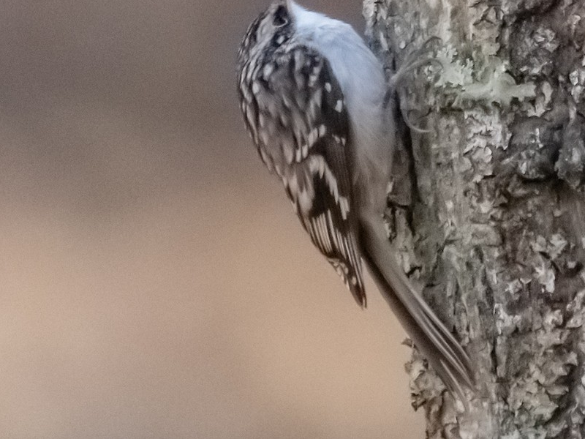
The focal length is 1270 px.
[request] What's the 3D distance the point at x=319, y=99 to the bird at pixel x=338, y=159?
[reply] ~1.7 cm
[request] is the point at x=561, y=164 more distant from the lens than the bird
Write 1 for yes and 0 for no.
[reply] 0
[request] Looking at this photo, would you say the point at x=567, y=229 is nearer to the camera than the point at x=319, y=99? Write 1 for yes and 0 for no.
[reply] 1
